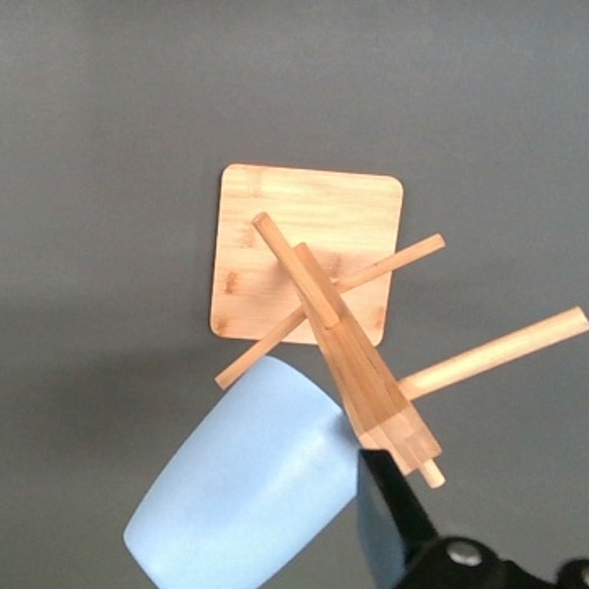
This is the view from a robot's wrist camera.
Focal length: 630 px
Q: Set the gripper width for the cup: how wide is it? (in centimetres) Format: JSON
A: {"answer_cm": 6.8}
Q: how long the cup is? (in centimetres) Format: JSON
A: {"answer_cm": 10.8}
